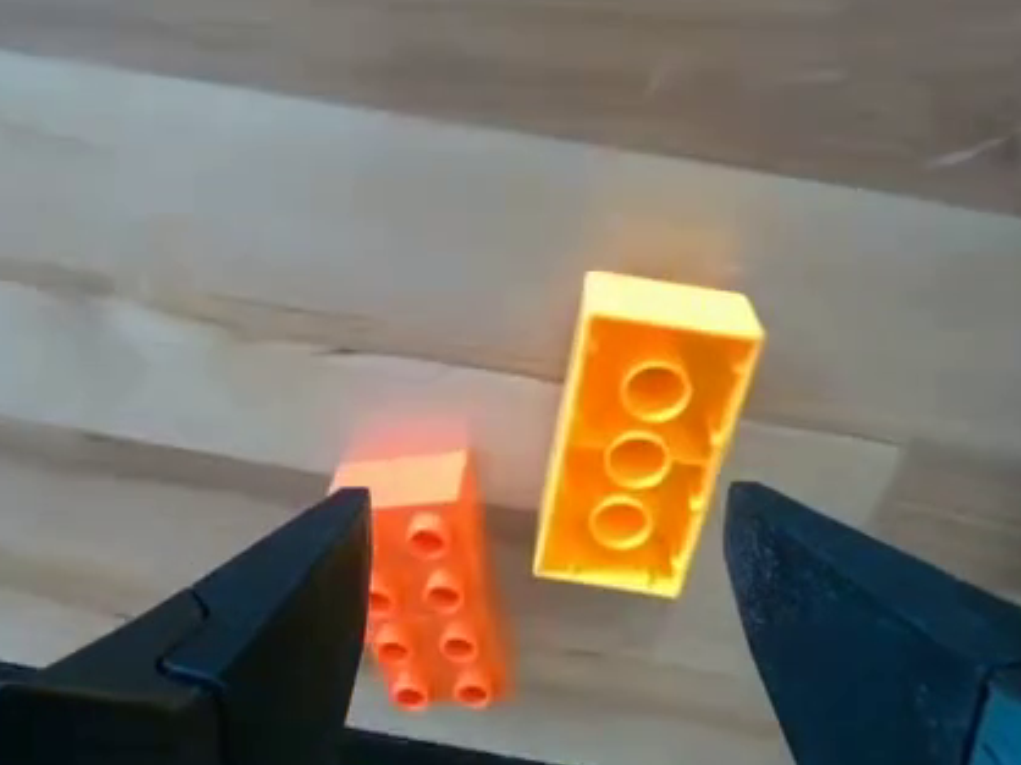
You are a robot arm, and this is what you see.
Counting the yellow block located at (643,436) and the orange block located at (414,580), how many lie further right in the image than the orange block located at (414,580): none or one? -> one
Suppose the image is mirrored top-to-bottom; is the orange block located at (414,580) then positioned lower in it than the yellow block located at (643,436)? -> no
Scanning the photo from the right edge inward, does the orange block located at (414,580) show up earlier than the yellow block located at (643,436)? -> no
